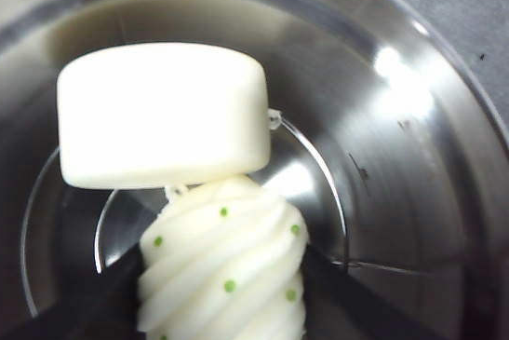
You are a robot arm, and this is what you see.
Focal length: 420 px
Would the robot find the smooth bun at 163,115 too wide for its fingers, which open to 2 cm? Reply YES or NO. YES
On screen, relative to the ridged bun at 225,292, is the smooth bun at 163,115 up or down? up
